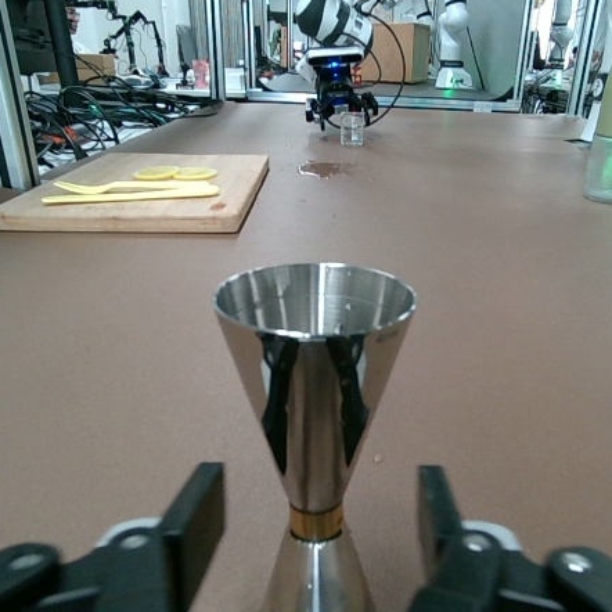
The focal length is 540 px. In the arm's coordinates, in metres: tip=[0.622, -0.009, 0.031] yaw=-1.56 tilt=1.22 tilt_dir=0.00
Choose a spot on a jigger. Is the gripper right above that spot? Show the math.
Jigger: at (316, 420)
Where the gripper would land: (321, 488)
Offset right in the image ≈ 0.001 m
Offset up in the image ≈ -0.029 m, after correcting for the viewing angle (in raw pixels, the point is above the landing spot)
Image right, in the arm's axes = (cos(yaw), sin(yaw)) = (cos(-1.56), sin(-1.56)) = (0.011, -1.000)
Image up, in the arm's axes = (-sin(yaw), cos(yaw)) = (1.000, 0.011)
Move = offset right × image right + offset up × image up = 0.001 × (0.011, -1.000) + (-0.029) × (1.000, 0.011) = (-0.029, -0.001) m
Target = tip + move = (0.622, -0.009) + (-0.029, -0.001) = (0.593, -0.010) m
Length of the move = √((-0.029)² + (-0.001)²) = 0.029 m
Lined up (within 0.02 m)? 0.029 ≥ 0.02, so no
